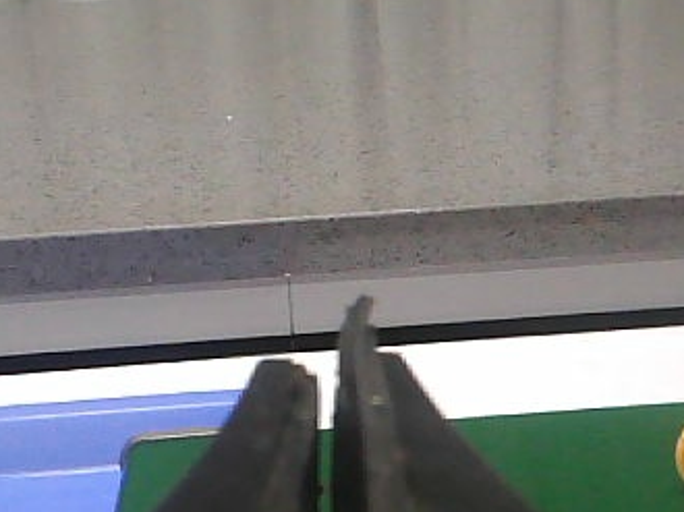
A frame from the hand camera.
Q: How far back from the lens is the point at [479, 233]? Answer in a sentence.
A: The depth is 60.7 cm.
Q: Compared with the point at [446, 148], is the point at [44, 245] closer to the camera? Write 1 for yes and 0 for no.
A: 1
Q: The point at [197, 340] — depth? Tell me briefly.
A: Somewhere near 63.6 cm.
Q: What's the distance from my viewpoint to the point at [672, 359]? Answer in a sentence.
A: It's about 61.0 cm away.
